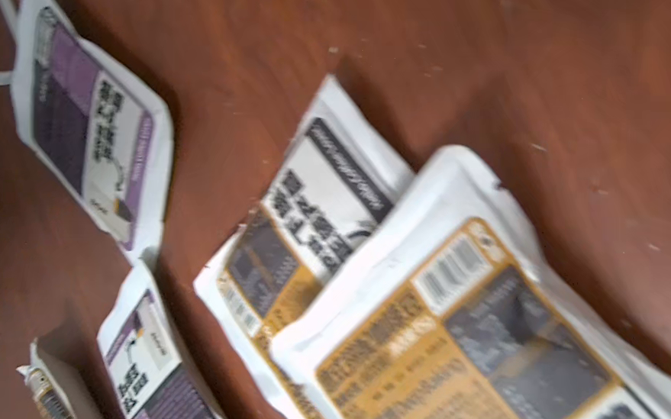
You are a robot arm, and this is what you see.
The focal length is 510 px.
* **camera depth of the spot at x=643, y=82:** 10.8 centimetres
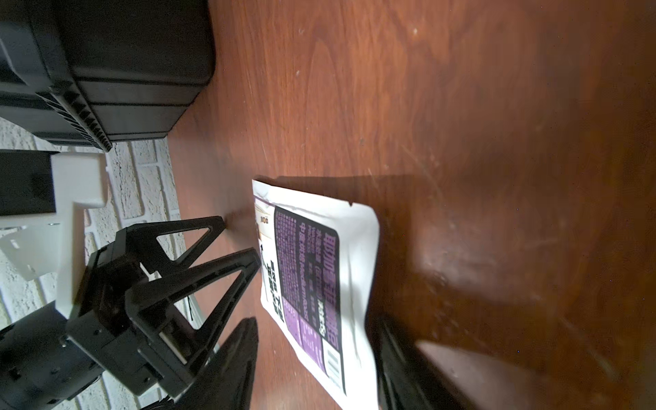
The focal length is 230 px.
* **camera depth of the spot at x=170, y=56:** 16.7 centimetres
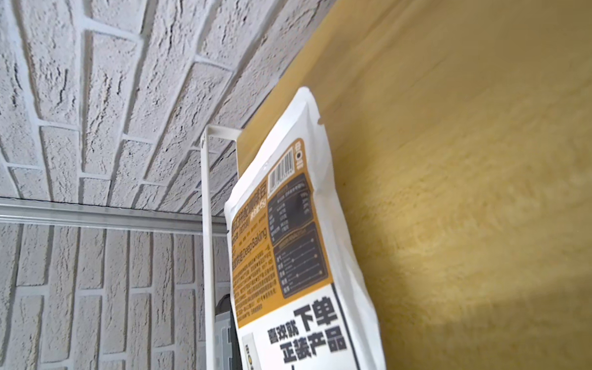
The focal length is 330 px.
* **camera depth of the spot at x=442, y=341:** 8.7 centimetres
